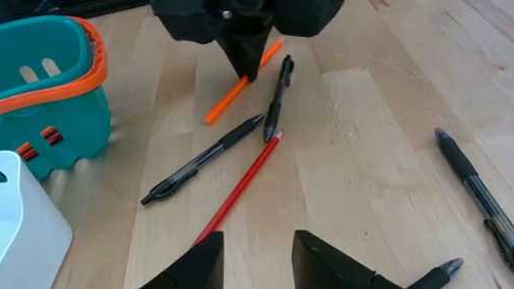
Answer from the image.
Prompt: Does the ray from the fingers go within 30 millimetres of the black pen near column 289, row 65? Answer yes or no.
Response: No

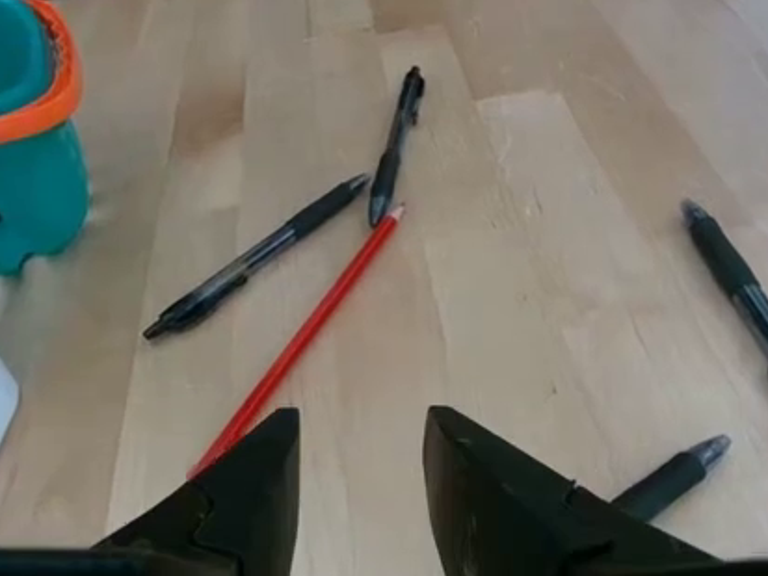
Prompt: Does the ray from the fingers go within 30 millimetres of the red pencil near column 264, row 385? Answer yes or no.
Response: No

